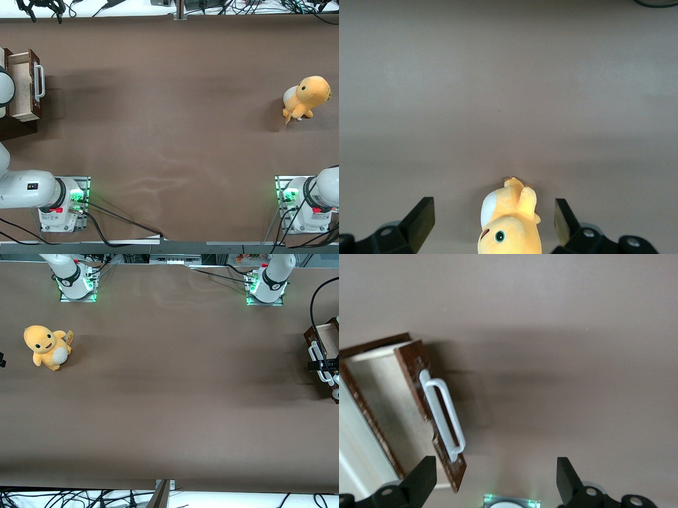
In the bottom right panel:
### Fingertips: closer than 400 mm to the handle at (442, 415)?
Yep.

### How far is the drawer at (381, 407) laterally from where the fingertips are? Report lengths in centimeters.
Left by 26.3 cm.

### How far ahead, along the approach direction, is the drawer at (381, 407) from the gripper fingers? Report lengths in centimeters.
About 27.4 cm.

